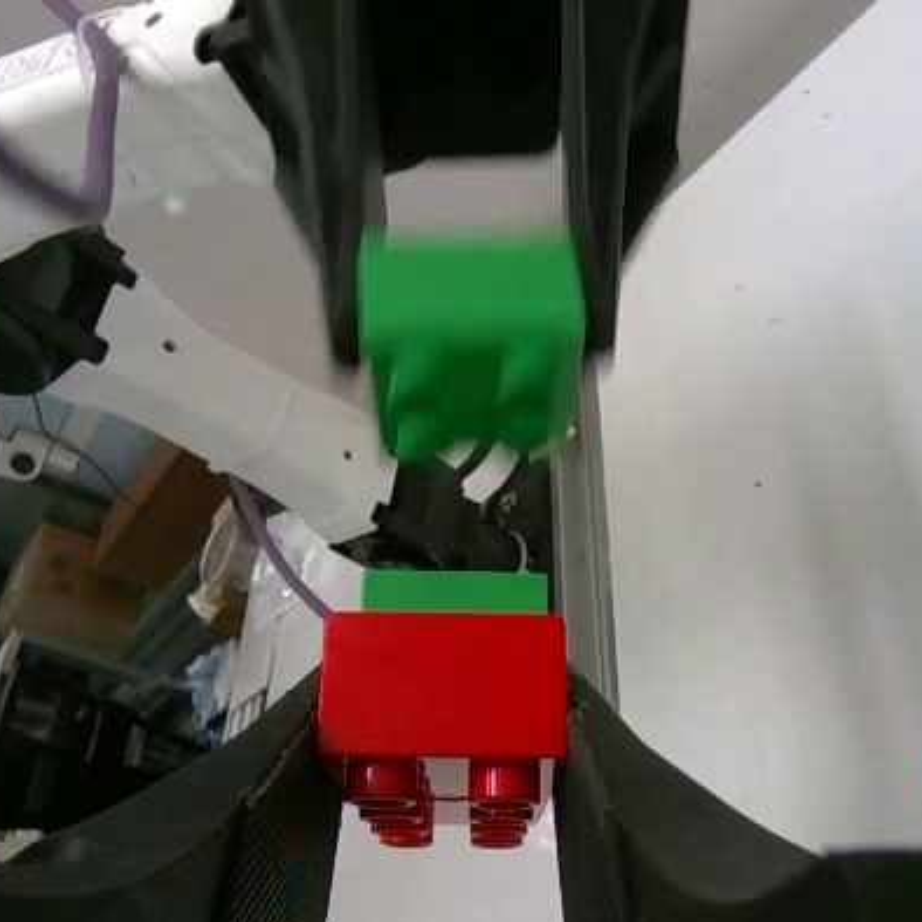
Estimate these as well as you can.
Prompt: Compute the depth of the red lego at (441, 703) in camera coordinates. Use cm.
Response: 11.6

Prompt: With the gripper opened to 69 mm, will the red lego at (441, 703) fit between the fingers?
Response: Yes

